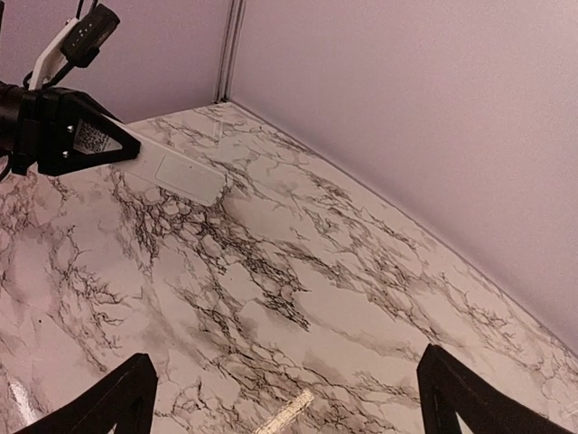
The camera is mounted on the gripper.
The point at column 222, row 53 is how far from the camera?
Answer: 76.3 cm
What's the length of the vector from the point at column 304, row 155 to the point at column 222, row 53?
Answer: 39.8 cm
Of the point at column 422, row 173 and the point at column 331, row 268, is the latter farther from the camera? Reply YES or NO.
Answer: NO
